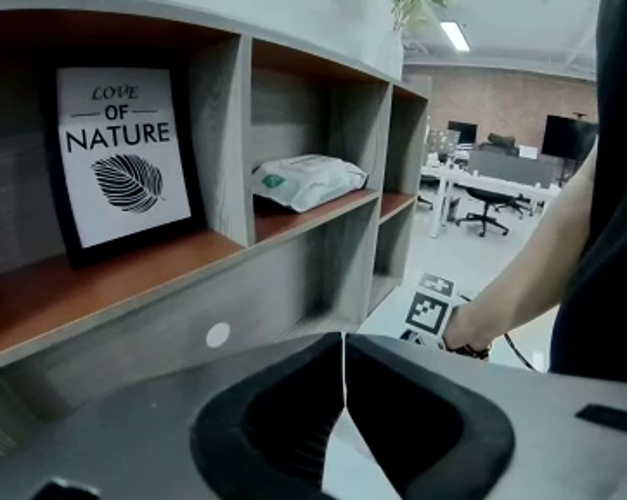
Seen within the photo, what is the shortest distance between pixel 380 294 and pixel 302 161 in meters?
0.498

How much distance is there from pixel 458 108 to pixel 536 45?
1.747m

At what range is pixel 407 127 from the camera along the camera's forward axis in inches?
24.71

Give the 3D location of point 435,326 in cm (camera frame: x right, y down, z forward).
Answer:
(17.5, 11.6, 35.6)

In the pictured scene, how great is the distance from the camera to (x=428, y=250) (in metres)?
2.589

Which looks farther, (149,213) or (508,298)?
(508,298)

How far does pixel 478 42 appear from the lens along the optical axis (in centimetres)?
296.3

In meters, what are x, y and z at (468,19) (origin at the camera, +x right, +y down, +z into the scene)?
(2.115, -3.180, 2.395)

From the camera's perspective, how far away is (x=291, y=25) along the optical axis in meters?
0.336

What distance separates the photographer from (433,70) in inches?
149.14

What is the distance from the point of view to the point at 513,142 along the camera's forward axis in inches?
102.83

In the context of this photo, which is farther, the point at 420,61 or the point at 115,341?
the point at 420,61

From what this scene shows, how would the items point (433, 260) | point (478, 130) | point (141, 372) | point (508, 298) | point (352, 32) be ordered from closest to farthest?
point (508, 298) → point (141, 372) → point (352, 32) → point (433, 260) → point (478, 130)

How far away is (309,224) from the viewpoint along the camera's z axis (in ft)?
1.150

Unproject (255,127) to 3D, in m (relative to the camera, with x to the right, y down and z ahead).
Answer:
(-0.094, -0.188, 0.375)

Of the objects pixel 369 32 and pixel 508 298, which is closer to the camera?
pixel 508 298

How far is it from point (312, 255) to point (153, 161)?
41.4cm

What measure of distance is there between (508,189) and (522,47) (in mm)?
3185

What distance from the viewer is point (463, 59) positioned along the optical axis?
3423 mm

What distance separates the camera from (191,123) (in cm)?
27.2

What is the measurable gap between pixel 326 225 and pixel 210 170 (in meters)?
0.365

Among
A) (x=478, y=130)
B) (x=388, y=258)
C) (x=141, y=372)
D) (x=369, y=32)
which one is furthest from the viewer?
(x=478, y=130)

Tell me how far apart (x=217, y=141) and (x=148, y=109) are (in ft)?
0.300
